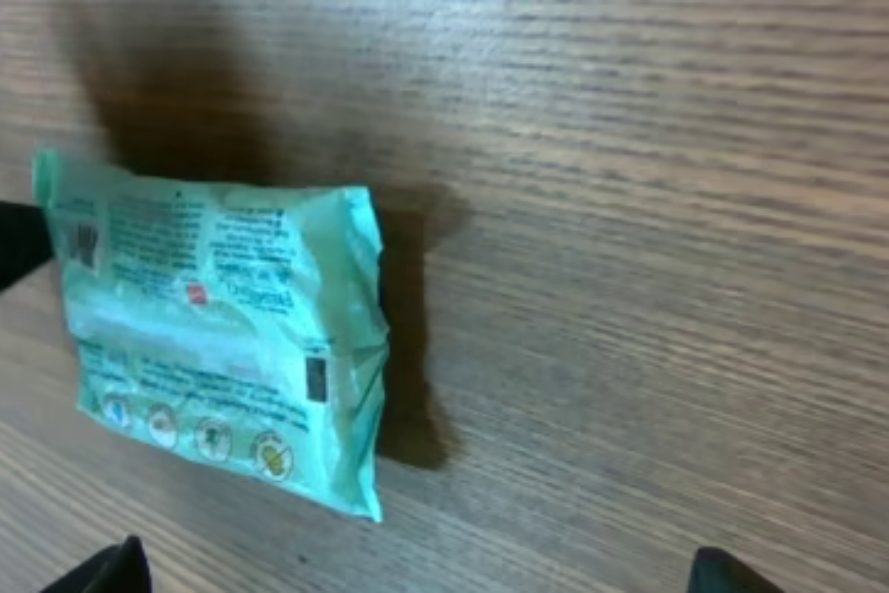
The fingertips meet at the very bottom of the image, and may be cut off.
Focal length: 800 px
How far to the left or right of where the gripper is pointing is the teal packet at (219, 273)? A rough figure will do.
left by 47mm

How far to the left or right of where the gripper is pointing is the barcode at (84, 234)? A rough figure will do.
left by 90mm

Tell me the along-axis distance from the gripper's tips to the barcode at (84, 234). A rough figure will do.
129mm

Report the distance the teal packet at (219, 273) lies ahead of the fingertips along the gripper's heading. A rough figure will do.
99mm

